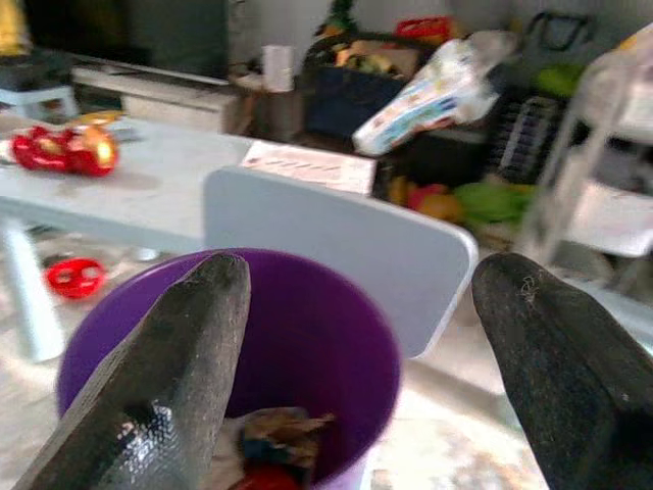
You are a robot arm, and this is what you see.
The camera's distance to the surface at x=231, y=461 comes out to 0.482m.
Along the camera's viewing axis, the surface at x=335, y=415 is 0.482m out.
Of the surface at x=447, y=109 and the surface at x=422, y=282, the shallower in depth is the surface at x=422, y=282.
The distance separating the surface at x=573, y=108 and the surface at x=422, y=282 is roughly 1.033m.
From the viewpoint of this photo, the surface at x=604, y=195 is 0.997m away.
